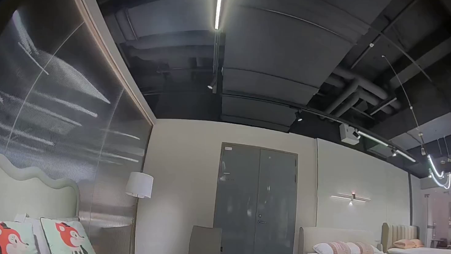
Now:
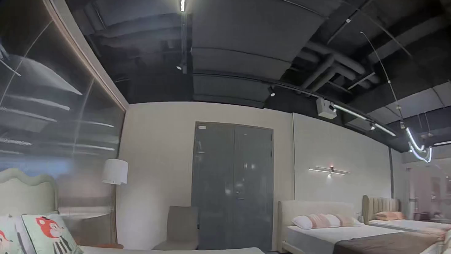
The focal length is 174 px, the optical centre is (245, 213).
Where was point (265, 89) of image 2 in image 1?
[292, 114]
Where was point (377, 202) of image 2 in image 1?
[396, 230]
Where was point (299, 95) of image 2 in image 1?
[323, 120]
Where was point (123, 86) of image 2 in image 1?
[152, 99]
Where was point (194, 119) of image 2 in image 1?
[221, 139]
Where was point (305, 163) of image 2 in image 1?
[328, 190]
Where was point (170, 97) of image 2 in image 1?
[197, 116]
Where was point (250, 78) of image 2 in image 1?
[278, 102]
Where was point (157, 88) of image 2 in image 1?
[185, 105]
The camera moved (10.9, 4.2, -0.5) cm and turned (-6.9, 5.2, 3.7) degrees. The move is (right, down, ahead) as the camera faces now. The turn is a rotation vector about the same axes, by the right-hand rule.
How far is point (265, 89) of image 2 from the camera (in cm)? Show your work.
In image 1: (292, 114)
Lens distortion: too large to triangulate
Depth ≈ 242.4 cm
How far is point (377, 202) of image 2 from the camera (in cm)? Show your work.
In image 1: (396, 230)
Lens distortion: too large to triangulate
Depth ≈ 372.7 cm
